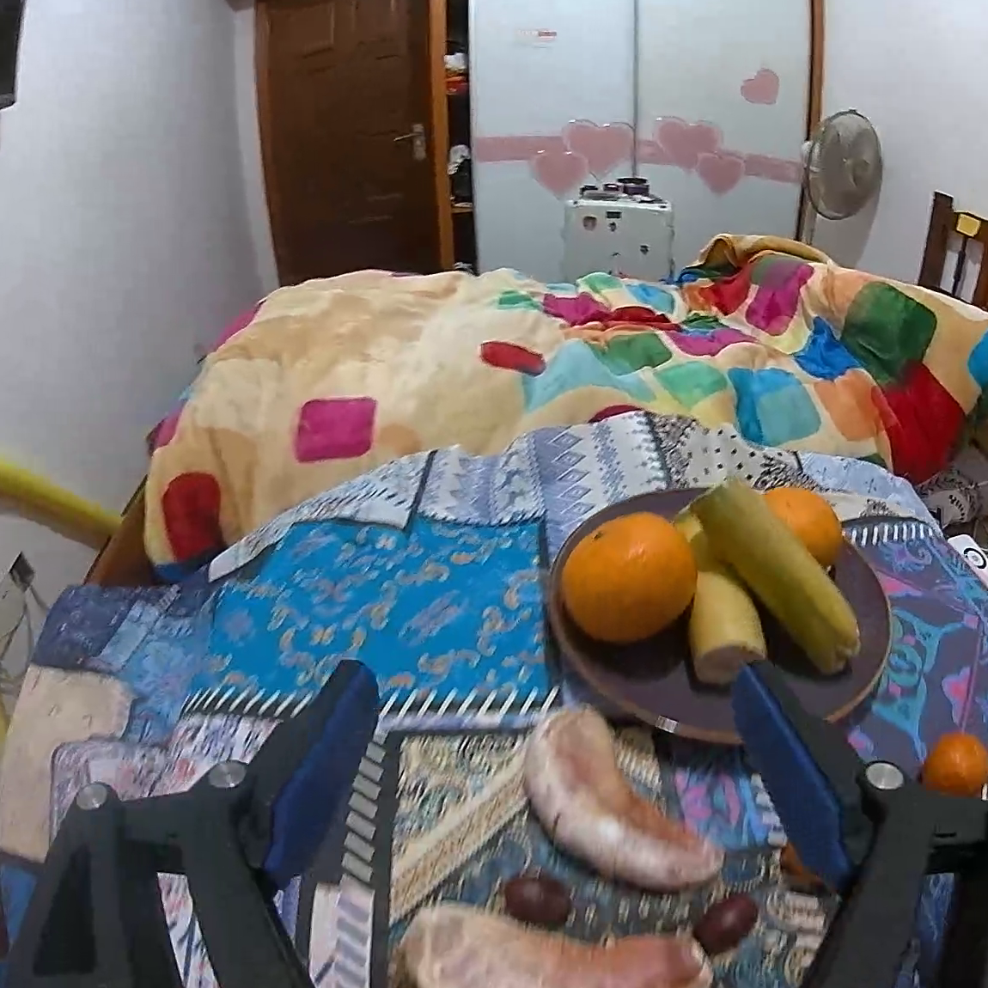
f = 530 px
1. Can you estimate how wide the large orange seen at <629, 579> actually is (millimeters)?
Just about 64 millimeters.
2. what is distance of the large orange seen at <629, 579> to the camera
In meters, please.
Looks like 0.233 meters.
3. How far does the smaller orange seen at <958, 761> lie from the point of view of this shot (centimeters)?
It's roughly 17.1 centimeters from the lens.
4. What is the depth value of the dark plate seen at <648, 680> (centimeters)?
About 24.7 centimeters from the camera.
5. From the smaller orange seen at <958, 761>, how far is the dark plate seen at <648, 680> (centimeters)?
About 16.2 centimeters, straight-line.
